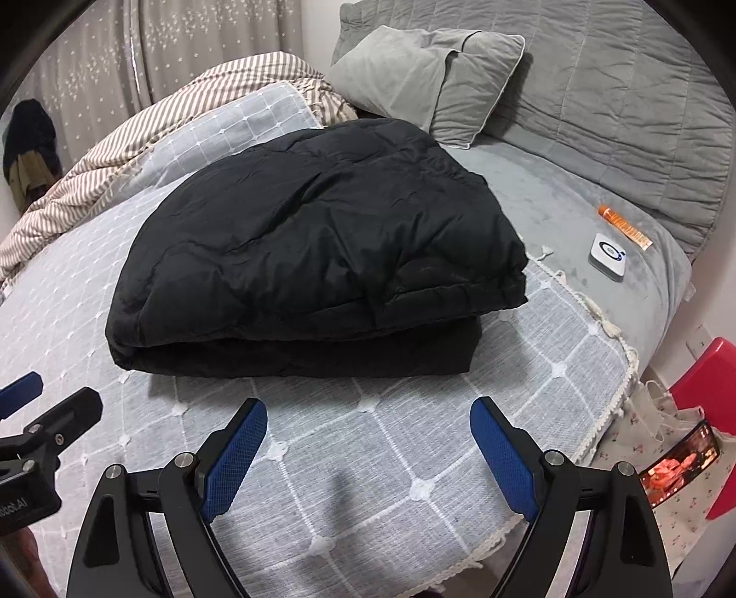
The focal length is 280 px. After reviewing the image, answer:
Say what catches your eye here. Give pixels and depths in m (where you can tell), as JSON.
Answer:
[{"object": "orange tube", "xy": [623, 226]}, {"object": "grey checked bedspread", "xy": [390, 442], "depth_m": 0.172}, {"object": "lit phone", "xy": [680, 462]}, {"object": "grey pillow", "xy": [422, 78]}, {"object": "black padded garment", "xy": [318, 249], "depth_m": 0.136}]

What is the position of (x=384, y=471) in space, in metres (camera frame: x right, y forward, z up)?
(0.009, 0.160, -0.093)

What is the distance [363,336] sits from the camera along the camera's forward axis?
0.522ft

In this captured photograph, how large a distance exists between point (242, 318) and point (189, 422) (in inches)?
4.71

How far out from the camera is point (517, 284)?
0.445 feet

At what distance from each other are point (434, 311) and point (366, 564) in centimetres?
15.2

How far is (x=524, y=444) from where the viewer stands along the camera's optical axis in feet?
0.247

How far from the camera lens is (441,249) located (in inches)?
5.12

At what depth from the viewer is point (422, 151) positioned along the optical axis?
185mm

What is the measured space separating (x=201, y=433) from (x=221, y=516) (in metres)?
0.068

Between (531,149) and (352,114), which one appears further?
(352,114)

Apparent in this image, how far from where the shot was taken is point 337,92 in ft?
2.265

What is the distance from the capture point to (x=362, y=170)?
0.521ft

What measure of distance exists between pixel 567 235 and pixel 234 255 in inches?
16.22

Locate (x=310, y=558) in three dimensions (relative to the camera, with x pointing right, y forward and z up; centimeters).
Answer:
(-3.5, 12.2, -14.0)

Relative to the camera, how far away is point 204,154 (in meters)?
0.570

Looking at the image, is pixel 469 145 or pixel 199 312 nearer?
pixel 199 312

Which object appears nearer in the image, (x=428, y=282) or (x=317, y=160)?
(x=428, y=282)
